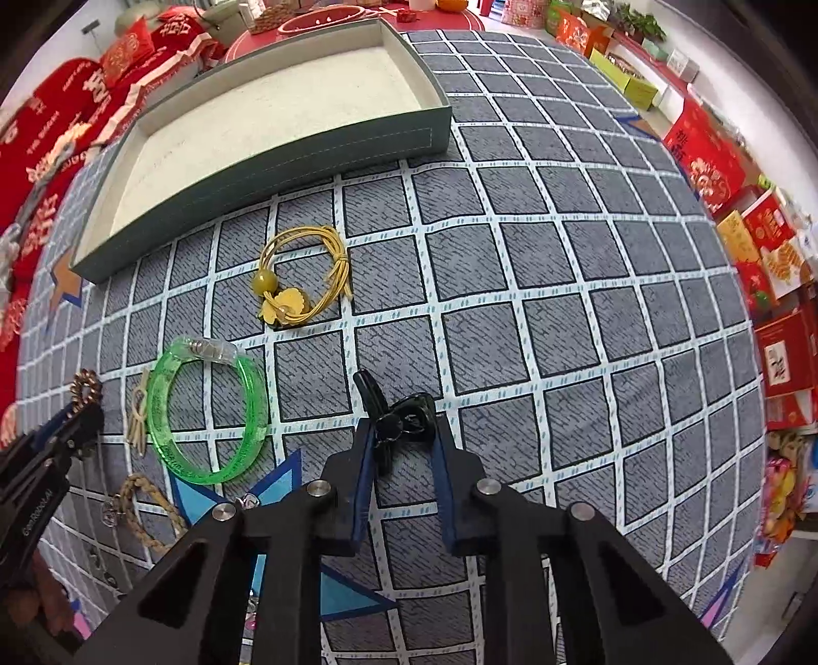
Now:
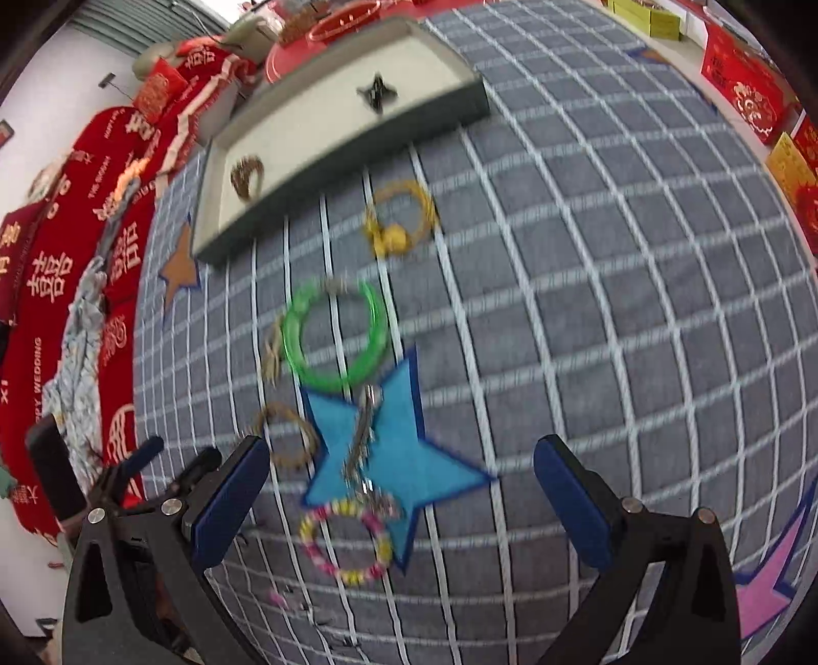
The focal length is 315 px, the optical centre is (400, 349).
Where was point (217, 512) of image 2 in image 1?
on the gripper
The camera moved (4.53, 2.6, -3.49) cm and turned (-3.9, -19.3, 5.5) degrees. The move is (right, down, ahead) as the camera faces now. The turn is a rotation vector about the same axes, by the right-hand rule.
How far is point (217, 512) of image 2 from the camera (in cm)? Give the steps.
Same point in image 1: it moves with the camera, so can't triangulate
Depth by eye ≈ 6.1 cm
